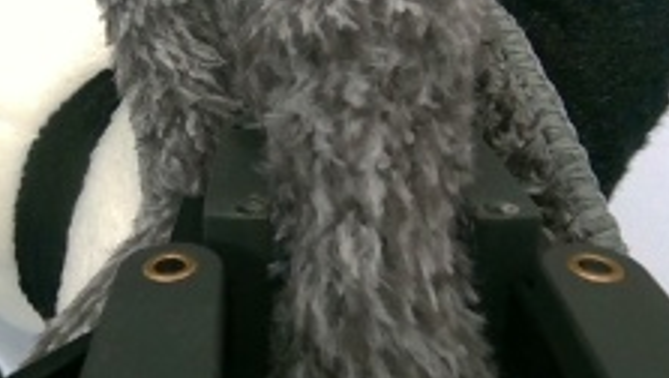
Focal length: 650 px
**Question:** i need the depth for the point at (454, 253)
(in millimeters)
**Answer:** Around 78 millimeters.

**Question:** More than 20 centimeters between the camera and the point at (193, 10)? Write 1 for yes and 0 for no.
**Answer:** 0

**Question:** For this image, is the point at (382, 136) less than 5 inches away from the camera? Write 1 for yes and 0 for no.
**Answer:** 1

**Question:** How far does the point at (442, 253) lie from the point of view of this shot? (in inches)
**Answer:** Roughly 3.0 inches from the viewpoint.

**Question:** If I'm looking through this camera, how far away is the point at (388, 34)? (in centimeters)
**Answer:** It's about 7.4 centimeters away.

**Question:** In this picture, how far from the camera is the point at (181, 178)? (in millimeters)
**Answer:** It's 97 millimeters away.

